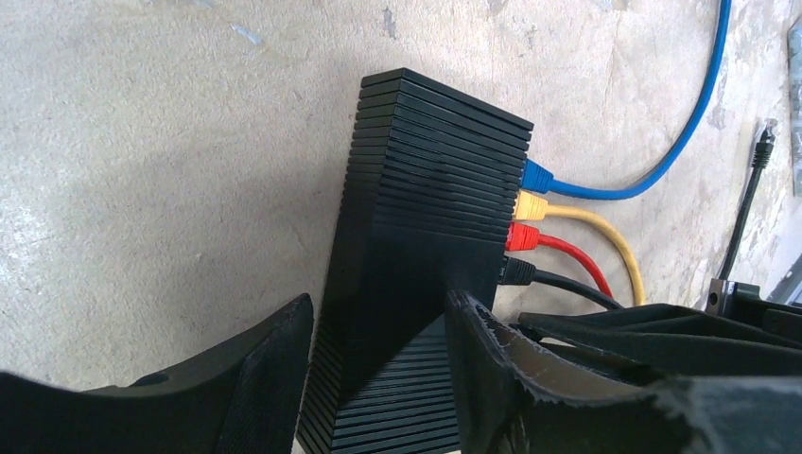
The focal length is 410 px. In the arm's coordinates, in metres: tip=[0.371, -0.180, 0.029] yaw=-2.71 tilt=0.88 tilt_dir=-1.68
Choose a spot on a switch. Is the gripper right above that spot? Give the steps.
Switch: pixel (426, 209)
Going straight down, the gripper lands at: (385, 297)
Gap right in the image ≈ 0.010 m
Gap up in the image ≈ 0.033 m
Image right, in the arm's axes = (cos(yaw), sin(yaw)) = (cos(-2.71), sin(-2.71)) = (-0.908, -0.418)
Image up, in the arm's axes = (-sin(yaw), cos(yaw)) = (0.418, -0.908)
Move = gap right × image right + gap up × image up = 0.010 × (-0.908, -0.418) + 0.033 × (0.418, -0.908) = (0.005, -0.034) m
Target = tip + move = (0.371, -0.180) + (0.005, -0.034) = (0.376, -0.214) m
Length of the move = √(0.005² + (-0.034)²) = 0.034 m
Lined up (within 0.02 m)? 0.034 ≥ 0.02, so no
